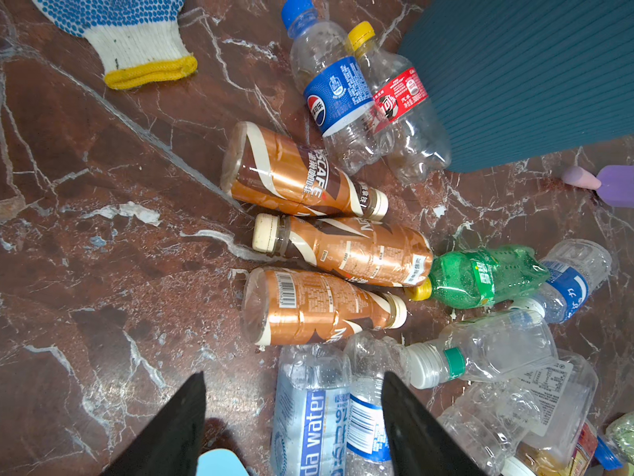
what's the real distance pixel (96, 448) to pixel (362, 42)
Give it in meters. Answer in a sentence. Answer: The direct distance between pixel (96, 448) and pixel (362, 42) works out to 0.407 meters.
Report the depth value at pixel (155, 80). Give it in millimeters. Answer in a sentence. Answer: The range from the camera to pixel (155, 80) is 218 millimeters.
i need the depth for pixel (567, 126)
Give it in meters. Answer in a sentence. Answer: The depth of pixel (567, 126) is 0.247 meters.
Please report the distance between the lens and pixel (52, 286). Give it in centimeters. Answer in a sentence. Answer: In this image, the depth of pixel (52, 286) is roughly 18.4 centimeters.
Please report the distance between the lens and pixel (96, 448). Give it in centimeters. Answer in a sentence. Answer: The z-distance from the camera to pixel (96, 448) is 18.9 centimeters.
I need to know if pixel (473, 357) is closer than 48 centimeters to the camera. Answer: yes
